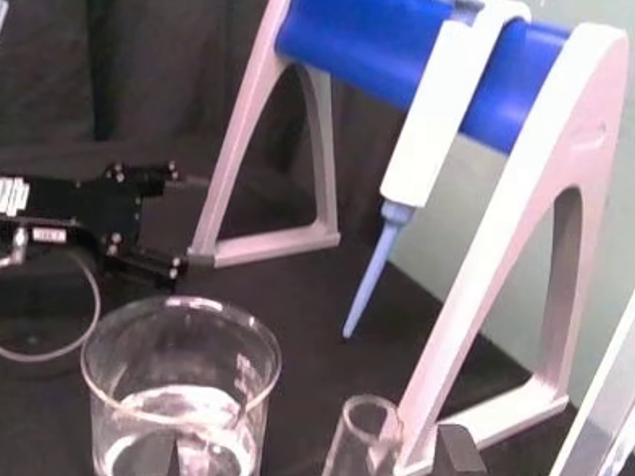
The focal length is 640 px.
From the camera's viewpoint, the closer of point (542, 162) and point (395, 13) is point (542, 162).
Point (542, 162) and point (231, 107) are 67.0 centimetres apart.
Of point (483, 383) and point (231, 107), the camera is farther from point (231, 107).
